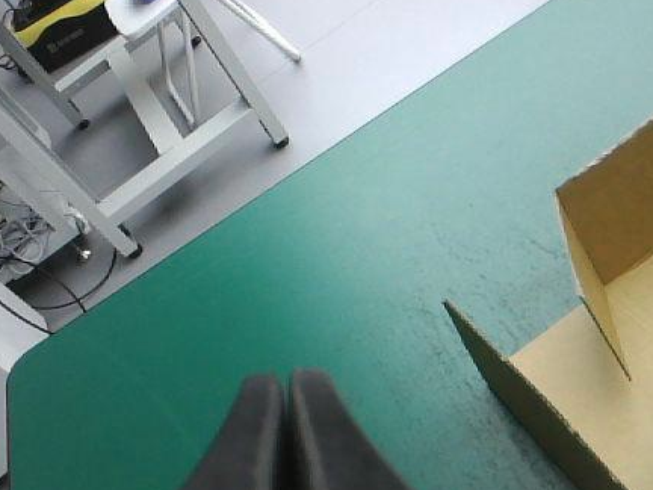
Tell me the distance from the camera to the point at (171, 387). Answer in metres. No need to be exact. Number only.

0.6

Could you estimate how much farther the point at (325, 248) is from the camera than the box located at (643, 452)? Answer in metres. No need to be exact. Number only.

0.2

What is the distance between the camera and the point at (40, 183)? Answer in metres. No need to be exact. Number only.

2.0

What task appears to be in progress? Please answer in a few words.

Unclear; possibly handling a cardboard box

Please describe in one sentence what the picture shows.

A dark gripper is positioned above a green tabletop with an open cardboard box at the right, while a light-coloured metal frame and cables are visible on the grey floor beyond.

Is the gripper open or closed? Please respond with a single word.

Closed

